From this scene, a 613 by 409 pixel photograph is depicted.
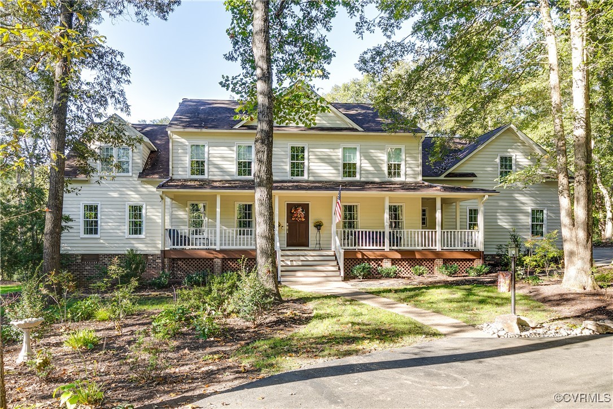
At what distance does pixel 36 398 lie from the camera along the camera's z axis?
14.2ft

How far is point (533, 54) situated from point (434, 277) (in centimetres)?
869

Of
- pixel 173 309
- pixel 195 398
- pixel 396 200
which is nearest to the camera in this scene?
pixel 195 398

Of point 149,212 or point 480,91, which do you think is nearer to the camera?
point 480,91

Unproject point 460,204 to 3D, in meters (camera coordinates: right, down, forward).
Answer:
(7.92, -0.01, 18.47)

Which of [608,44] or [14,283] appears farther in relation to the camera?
[14,283]

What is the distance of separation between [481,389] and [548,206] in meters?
17.2

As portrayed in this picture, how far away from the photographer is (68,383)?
475cm

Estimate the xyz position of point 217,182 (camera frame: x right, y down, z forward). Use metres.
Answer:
(-3.89, -0.97, 15.74)

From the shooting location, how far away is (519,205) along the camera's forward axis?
18.2 metres

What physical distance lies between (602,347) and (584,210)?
5365 millimetres

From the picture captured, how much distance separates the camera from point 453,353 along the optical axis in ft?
19.1

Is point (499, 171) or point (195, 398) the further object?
point (499, 171)

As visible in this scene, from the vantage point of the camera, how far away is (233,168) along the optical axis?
1658cm

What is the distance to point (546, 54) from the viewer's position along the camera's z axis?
1280cm

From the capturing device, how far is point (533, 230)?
18203 millimetres

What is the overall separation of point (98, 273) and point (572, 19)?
19.0m

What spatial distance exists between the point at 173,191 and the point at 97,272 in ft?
18.6

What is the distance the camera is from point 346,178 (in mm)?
16812

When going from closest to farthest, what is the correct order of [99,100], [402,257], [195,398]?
1. [195,398]
2. [99,100]
3. [402,257]

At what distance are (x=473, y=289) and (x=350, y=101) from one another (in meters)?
32.4

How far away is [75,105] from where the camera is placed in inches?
461

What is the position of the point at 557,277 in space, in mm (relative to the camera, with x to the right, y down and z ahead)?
(8579, 2494, 12289)
